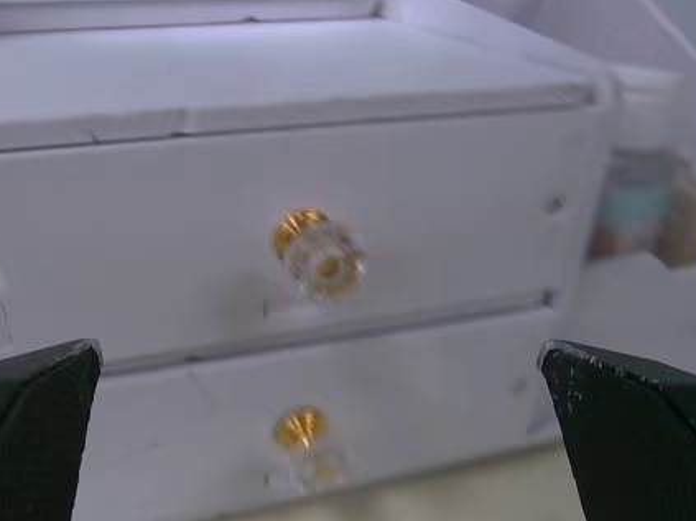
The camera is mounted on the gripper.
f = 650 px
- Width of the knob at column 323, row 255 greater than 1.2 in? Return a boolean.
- false
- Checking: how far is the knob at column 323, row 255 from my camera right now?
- Roughly 148 mm from the viewpoint.
